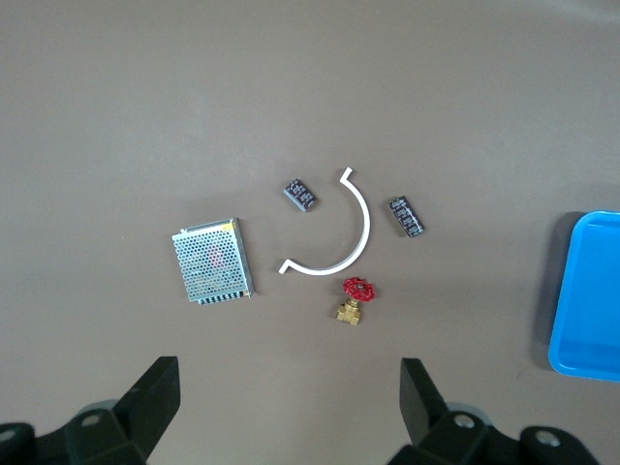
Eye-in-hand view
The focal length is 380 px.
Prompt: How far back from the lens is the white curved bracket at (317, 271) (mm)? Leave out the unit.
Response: 598

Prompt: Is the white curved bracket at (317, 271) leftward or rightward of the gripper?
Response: right

